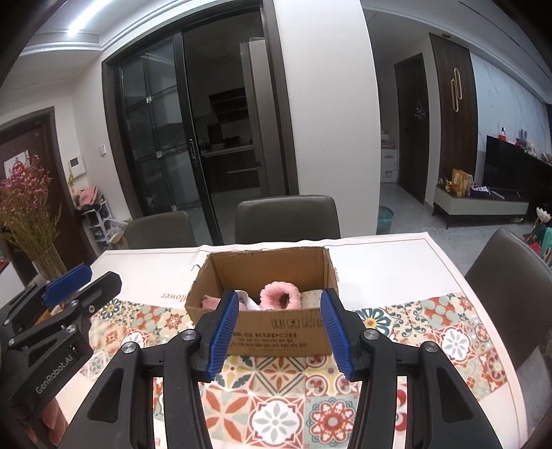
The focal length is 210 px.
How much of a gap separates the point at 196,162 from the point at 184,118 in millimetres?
361

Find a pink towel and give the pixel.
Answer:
[210,302]

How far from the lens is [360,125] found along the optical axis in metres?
1.169

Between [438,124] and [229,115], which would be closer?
[438,124]

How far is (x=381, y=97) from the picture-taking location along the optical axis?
279.5 centimetres

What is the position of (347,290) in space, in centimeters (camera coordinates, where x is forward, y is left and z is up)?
(48.1, -16.4, -12.6)

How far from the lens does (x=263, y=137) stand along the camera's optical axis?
1484 millimetres

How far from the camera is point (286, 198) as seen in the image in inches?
29.75

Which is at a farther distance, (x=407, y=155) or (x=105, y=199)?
(x=407, y=155)

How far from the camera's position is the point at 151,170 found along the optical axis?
1566 mm

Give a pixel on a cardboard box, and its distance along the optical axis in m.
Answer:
(276, 335), 0.305 m

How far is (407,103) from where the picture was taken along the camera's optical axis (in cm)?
227.7

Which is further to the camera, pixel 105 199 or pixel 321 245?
pixel 105 199

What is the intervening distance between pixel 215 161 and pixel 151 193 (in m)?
1.823

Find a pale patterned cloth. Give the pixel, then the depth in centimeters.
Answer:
(312, 299), 39.5 centimeters

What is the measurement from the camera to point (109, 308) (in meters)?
0.485

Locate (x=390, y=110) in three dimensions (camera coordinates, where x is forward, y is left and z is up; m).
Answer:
(2.754, -1.875, 2.149)

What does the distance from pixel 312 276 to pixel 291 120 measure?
1142 millimetres

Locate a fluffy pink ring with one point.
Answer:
[267, 297]

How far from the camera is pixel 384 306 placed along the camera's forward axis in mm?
418

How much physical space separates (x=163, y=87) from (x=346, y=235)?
6.171 feet
